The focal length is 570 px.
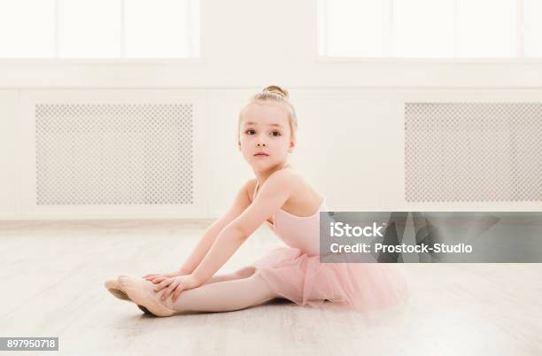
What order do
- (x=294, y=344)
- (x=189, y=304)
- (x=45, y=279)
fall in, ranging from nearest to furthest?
(x=294, y=344) → (x=189, y=304) → (x=45, y=279)

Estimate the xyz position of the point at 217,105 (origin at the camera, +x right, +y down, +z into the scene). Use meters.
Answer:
(-0.30, -0.40, 3.17)

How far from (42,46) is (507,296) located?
9.30 ft

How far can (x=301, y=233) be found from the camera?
133cm

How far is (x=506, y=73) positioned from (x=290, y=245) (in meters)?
2.34

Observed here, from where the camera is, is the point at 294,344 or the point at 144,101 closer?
the point at 294,344

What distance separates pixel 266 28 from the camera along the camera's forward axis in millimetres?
3156

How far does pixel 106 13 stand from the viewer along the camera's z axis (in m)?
3.23

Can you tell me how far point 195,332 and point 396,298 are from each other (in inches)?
19.2

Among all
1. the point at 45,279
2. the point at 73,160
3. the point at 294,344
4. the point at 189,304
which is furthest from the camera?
the point at 73,160

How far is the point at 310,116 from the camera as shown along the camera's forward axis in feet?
10.5

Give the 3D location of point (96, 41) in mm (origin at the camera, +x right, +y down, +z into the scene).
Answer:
(-991, -775, 3234)

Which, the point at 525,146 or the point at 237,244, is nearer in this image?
the point at 237,244

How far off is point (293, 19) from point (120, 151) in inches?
47.2

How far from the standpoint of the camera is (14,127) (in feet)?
10.4

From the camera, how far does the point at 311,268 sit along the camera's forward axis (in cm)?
128

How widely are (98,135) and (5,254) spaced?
124 centimetres

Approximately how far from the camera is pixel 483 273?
1.69 m

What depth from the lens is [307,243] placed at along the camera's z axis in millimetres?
1328

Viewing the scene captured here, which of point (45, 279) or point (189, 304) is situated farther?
point (45, 279)

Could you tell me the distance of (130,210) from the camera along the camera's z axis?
3.14 meters

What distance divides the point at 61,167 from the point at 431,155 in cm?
206

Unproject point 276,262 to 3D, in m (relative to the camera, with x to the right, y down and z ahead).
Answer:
(0.01, 0.20, 1.32)
